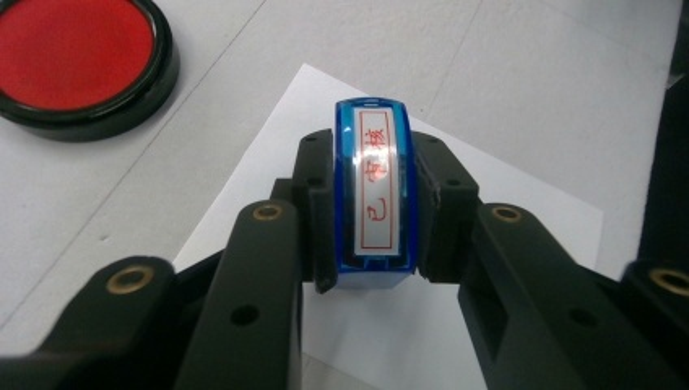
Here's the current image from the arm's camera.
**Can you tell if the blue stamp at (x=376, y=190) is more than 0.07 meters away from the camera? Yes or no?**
Yes

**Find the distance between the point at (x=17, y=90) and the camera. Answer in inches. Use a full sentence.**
From where the picture was taken, the point at (x=17, y=90) is about 4.8 inches away.

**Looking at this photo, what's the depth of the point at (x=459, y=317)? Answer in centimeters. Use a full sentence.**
The point at (x=459, y=317) lies at roughly 13.0 centimeters from the camera.

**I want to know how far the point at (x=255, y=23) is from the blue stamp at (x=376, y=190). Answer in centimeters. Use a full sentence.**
The Euclidean distance from the point at (x=255, y=23) to the blue stamp at (x=376, y=190) measures 10.9 centimeters.

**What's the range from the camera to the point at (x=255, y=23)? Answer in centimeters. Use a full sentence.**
The depth of the point at (x=255, y=23) is 15.8 centimeters.

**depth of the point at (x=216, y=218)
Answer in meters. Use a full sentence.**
From the viewpoint of this photo, the point at (x=216, y=218) is 0.128 meters away.

